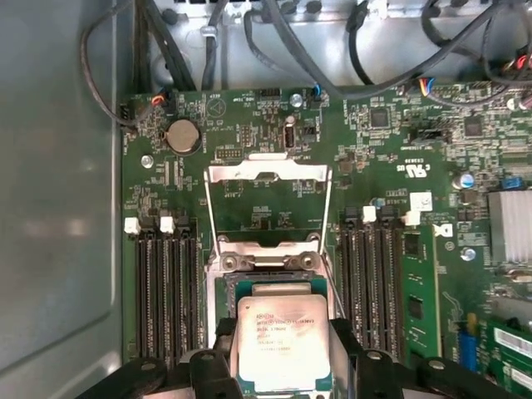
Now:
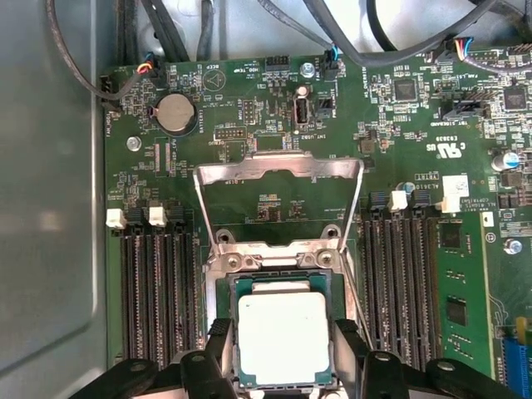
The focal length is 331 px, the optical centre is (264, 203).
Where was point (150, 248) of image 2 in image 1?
[160, 251]
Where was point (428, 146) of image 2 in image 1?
[398, 167]
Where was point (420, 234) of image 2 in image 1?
[389, 243]
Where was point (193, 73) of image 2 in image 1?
[198, 101]
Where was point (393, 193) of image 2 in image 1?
[364, 208]
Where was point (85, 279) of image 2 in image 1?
[105, 276]
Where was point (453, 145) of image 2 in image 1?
[419, 166]
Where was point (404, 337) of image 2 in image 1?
[373, 330]
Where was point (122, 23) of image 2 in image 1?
[137, 55]
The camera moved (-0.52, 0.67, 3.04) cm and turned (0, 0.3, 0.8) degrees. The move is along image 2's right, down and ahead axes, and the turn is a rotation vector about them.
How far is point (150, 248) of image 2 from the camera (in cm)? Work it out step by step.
Same point in image 1: (160, 251)
Lens distortion: small
Without the rotation = (160, 251) rotated by (0, -0.3, -0.8) degrees = (159, 253)
Shift in x = 159 - 150 = 9 px, too small to triangulate
Estimated depth ≈ 16.8 cm
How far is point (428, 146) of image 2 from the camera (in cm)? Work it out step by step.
Same point in image 1: (398, 167)
Lens distortion: small
Without the rotation = (398, 167) rotated by (0, -0.3, -0.8) degrees = (395, 165)
Shift in x = 395 - 428 = -33 px
Pixels from centre = 395 - 264 = 131 px
Depth = (focal length · move right - pixels from centre · move ahead) / shift = (331 · (-0.52) - 131 · 3.04) / (-33) = (-172.12 - 398.24) / (-33) = -570.36 / (-33) = 17.3 cm
